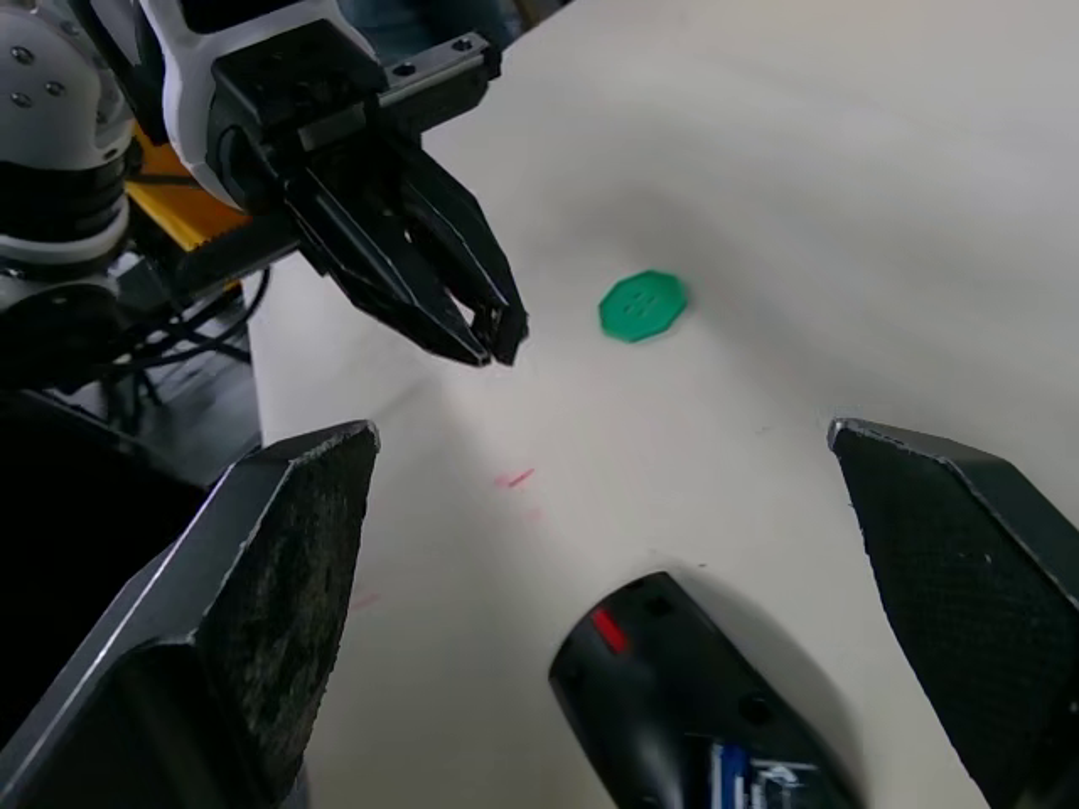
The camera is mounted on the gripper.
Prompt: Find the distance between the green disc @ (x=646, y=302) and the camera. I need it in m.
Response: about 0.336 m

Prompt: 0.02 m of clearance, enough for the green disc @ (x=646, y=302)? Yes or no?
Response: no

